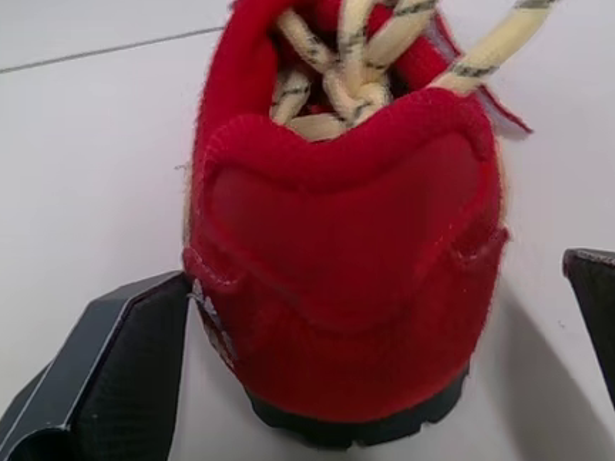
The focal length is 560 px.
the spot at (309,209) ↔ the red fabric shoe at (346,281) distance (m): 0.011
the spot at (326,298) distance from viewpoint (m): 0.079
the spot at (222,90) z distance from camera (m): 0.099
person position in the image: no person in view
